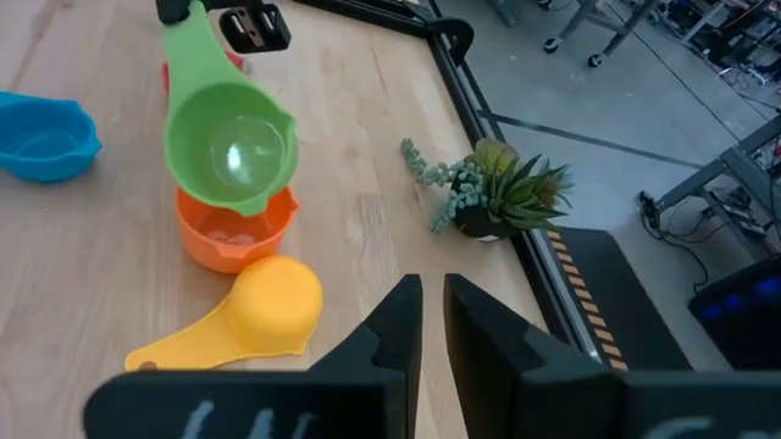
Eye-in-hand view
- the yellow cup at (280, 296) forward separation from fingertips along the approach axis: 0.14 metres
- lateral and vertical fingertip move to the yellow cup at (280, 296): left by 0.09 metres, down by 0.09 metres
